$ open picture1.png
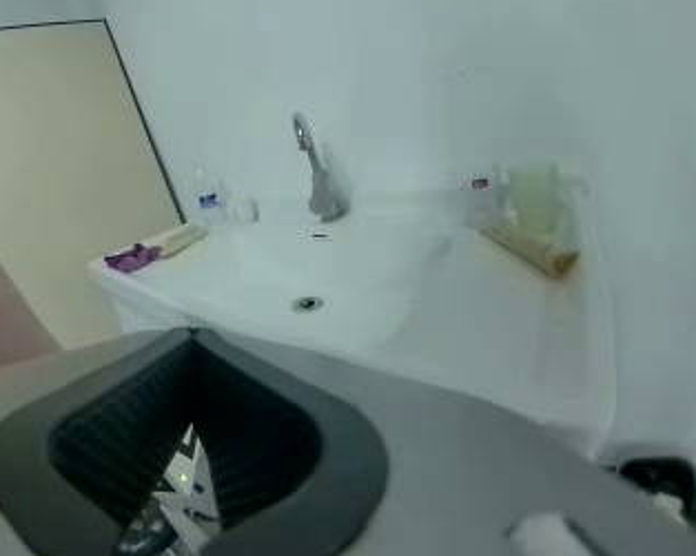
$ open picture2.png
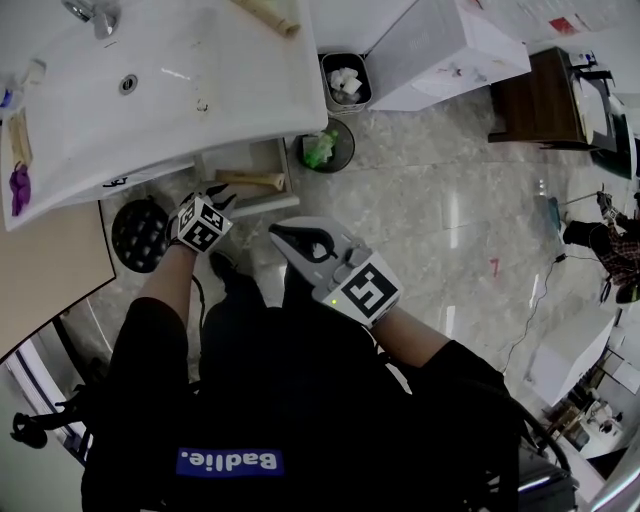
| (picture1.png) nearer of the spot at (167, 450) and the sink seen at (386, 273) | the spot at (167, 450) |
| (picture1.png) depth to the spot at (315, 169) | 745 millimeters |
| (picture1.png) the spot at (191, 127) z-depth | 1004 millimeters |
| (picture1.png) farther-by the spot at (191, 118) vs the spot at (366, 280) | 226 millimeters |
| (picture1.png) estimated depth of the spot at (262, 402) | 85 millimeters |
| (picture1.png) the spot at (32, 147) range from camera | 776 millimeters |
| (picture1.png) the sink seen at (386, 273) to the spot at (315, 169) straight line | 273 millimeters |
